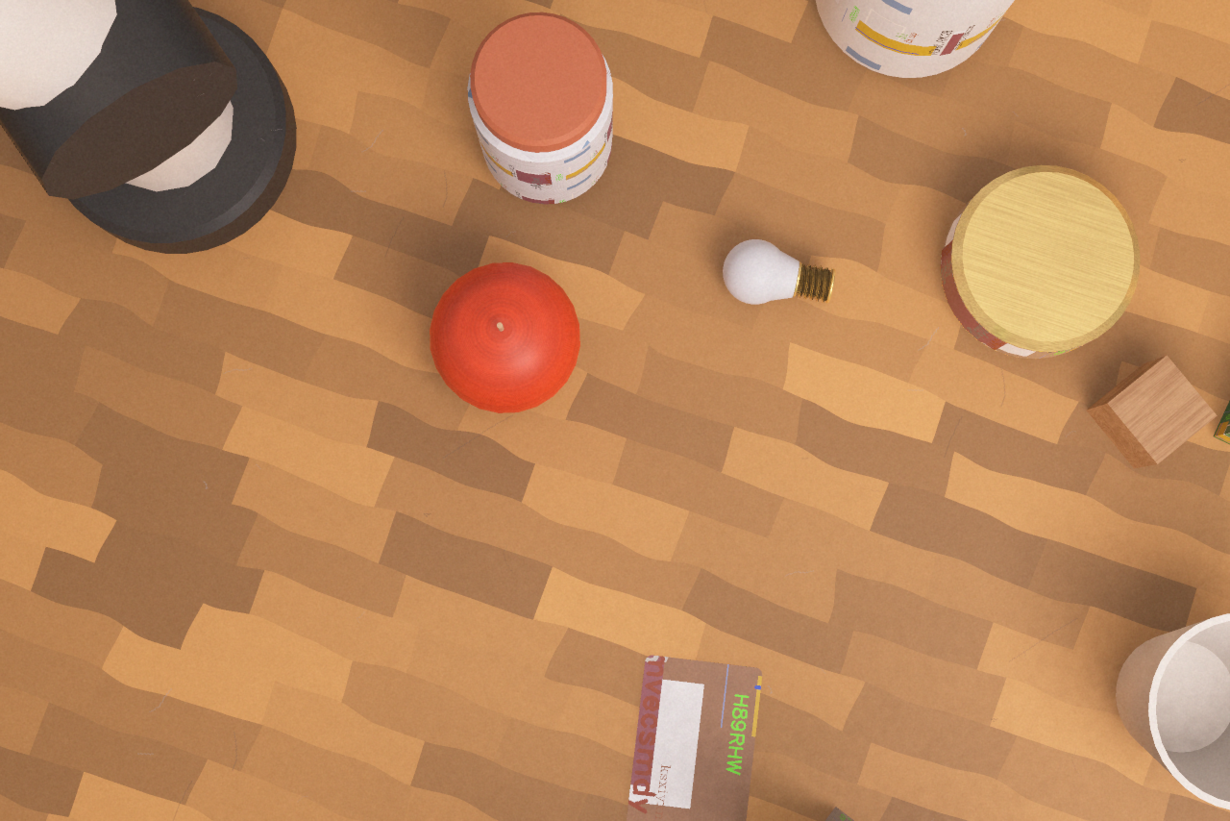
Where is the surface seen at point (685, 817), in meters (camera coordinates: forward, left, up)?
(0.790, -0.032, -0.185)

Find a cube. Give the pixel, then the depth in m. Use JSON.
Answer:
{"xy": [1151, 412], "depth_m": 0.773}

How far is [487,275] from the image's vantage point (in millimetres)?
760

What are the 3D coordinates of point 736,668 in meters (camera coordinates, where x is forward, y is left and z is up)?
(0.796, -0.056, -0.118)

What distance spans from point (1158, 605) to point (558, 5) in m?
0.40

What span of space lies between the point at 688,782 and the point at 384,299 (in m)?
0.26

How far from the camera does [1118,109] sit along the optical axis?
82.1 centimetres

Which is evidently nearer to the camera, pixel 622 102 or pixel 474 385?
pixel 474 385

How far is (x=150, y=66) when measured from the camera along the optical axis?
0.62 metres

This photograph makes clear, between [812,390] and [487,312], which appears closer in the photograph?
[487,312]

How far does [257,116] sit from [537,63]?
150mm

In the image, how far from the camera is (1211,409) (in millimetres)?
774

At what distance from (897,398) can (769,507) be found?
3.09 inches

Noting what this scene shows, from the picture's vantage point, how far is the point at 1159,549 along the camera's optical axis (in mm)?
803

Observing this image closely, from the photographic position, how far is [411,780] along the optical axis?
79.2 centimetres

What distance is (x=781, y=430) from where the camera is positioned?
0.81 metres

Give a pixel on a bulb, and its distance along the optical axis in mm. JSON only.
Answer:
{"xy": [773, 275], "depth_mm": 785}

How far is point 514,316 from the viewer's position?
0.75m
